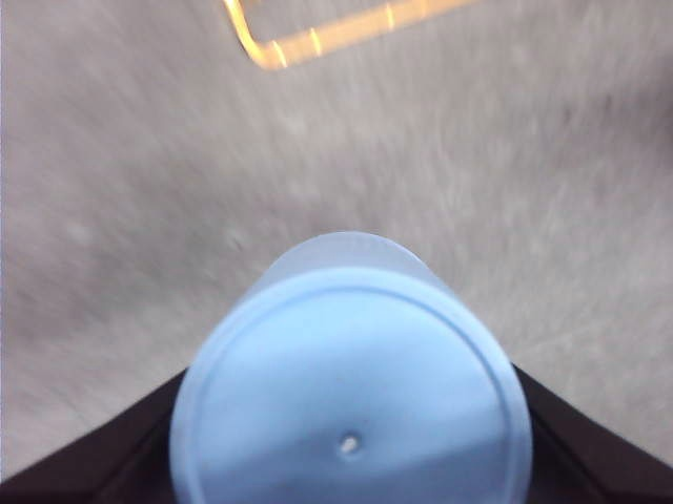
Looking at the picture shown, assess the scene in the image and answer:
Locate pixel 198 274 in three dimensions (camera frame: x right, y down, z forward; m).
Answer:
(-0.080, 0.012, 0.253)

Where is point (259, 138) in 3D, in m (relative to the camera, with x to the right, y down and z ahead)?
(-0.049, -0.061, 0.257)

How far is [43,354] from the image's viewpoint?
24.7cm

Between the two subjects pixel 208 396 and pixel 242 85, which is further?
pixel 242 85

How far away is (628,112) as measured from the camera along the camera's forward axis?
0.268m

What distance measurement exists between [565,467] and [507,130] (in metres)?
0.217

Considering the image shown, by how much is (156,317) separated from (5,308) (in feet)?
0.250

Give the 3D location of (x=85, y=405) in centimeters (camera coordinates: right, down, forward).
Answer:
(-13.6, 8.0, 24.8)

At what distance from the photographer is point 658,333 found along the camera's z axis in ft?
0.874

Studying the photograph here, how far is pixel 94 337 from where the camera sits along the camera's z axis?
0.817ft

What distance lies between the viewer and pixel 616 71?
0.880 feet

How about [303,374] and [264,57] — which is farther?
[264,57]

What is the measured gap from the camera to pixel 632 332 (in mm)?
266

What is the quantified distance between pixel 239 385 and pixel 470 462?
40 millimetres

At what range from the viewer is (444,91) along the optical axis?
26.3 centimetres

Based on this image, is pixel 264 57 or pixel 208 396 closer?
pixel 208 396

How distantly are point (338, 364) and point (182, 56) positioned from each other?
23.3cm

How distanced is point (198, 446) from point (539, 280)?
22.7 cm

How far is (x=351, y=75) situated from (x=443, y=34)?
0.055 meters

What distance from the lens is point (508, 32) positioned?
0.870 ft

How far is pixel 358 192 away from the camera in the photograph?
260mm
